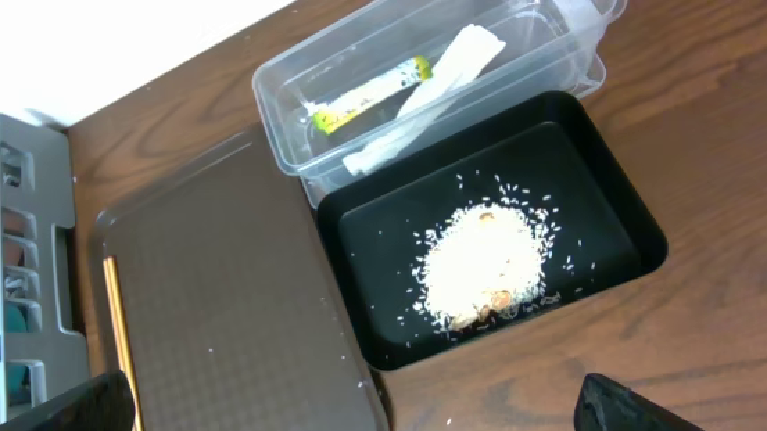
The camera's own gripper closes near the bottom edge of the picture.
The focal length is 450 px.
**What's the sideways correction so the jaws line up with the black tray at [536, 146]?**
184 millimeters to the right

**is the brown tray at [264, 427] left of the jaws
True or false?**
True

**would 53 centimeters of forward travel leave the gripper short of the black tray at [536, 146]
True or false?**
False

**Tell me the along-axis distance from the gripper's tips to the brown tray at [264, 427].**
270 millimeters

